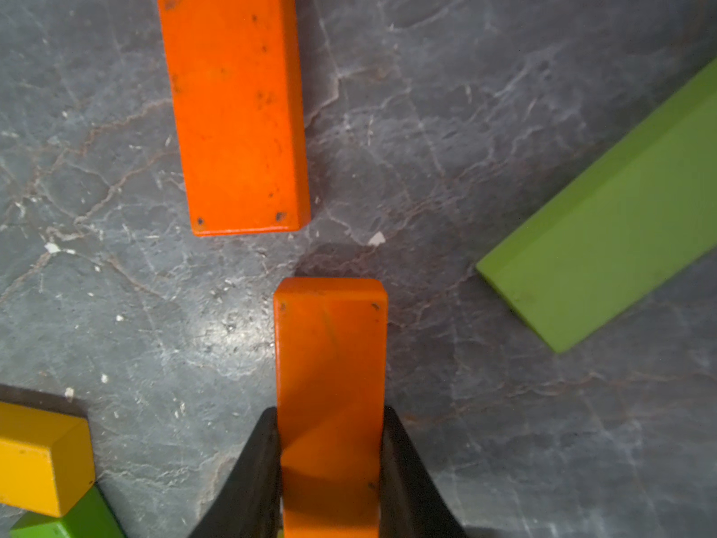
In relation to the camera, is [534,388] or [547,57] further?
[534,388]

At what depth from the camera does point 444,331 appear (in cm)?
9.3

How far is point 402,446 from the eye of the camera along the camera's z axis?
78 millimetres

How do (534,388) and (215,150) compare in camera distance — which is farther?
(534,388)

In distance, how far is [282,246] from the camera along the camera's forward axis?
0.295 ft

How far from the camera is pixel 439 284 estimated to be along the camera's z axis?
0.090 m

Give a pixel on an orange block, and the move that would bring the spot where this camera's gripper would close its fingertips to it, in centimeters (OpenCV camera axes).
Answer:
(331, 344), offset (0.1, -3.0, -1.6)

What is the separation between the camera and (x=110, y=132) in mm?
85

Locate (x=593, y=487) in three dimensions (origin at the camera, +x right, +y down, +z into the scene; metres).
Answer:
(0.071, 0.062, 0.101)

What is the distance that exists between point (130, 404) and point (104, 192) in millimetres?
74

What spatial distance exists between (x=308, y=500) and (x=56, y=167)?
0.127 metres

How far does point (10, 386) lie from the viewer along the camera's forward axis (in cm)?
11.1

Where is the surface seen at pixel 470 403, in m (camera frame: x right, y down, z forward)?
(0.034, 0.038, 0.097)

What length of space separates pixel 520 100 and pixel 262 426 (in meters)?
0.104

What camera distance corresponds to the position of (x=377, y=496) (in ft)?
0.300

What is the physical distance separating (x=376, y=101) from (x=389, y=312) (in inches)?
2.17

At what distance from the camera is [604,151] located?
0.259ft
